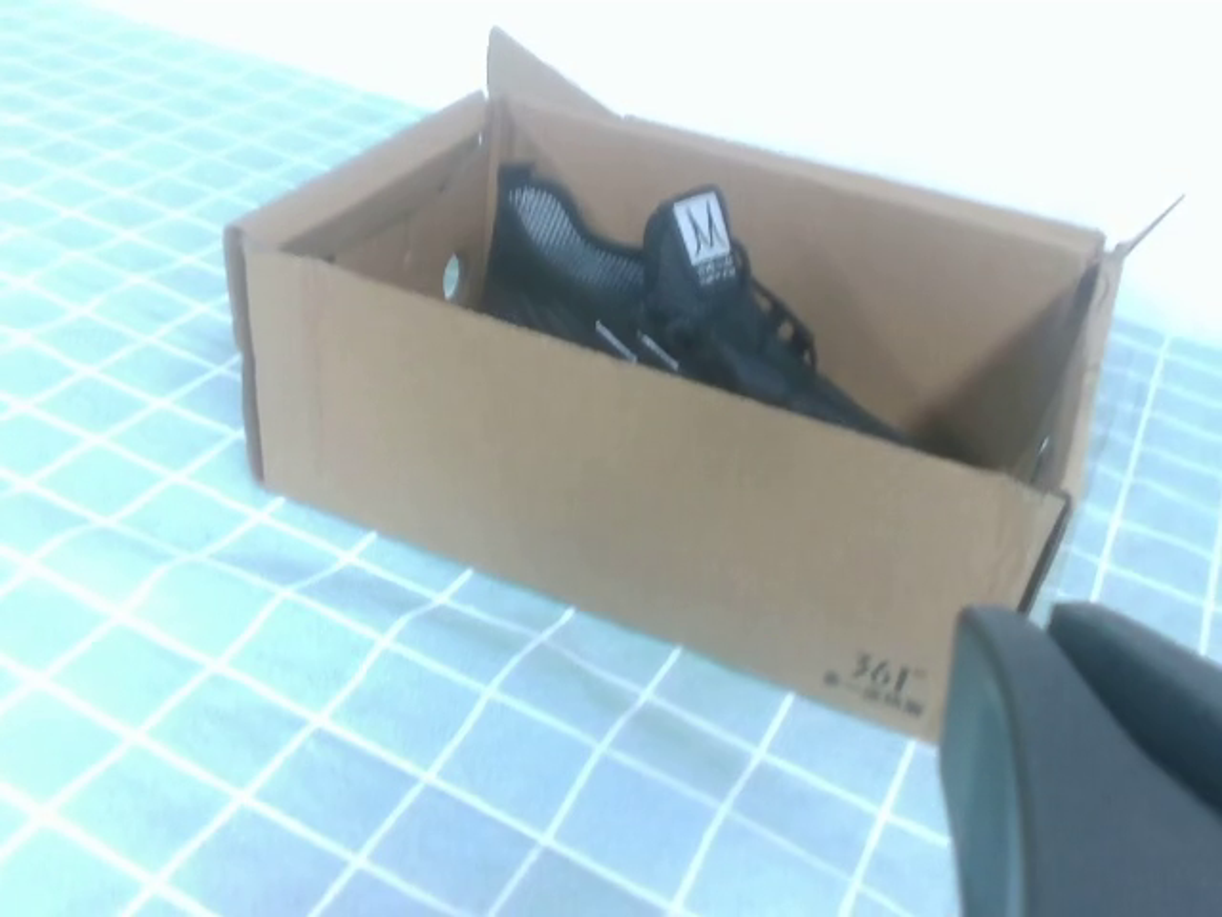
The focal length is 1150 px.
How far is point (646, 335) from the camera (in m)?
0.543
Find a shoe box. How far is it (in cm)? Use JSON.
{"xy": [812, 554], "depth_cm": 45.5}
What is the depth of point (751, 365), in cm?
51.5
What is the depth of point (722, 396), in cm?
42.5
